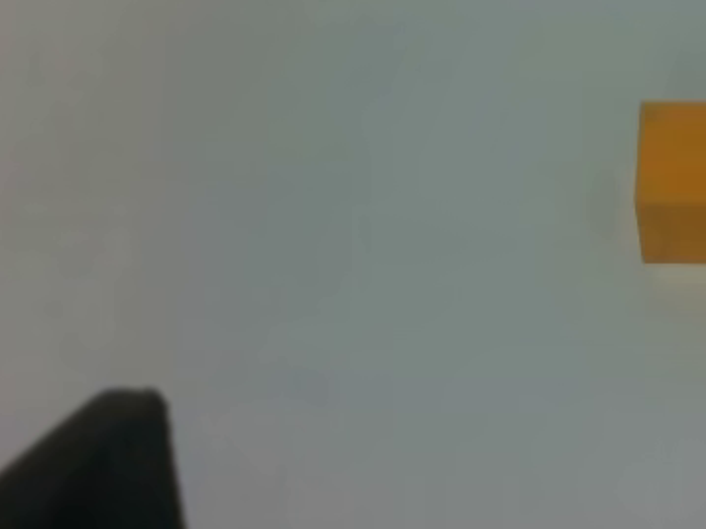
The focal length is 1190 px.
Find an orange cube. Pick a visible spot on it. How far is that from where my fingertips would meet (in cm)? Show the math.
Where the fingertips would meet: pixel (548, 429), depth ≈ 12.0 cm
Orange cube: pixel (697, 177), depth ≈ 37.8 cm
Ahead = object depth - fingertip depth = 37.8 - 12.0 = 25.8 cm
Right of the fingertips ≈ 5.2 cm
Down from the fingertips ≈ -1.5 cm
Straight-line distance = √(ahead² + right² + down²) = √(25.8² + 5.2² + (-1.5)²) = 26.4 cm
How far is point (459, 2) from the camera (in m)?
0.491
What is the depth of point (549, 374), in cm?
38.1
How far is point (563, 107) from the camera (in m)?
0.449
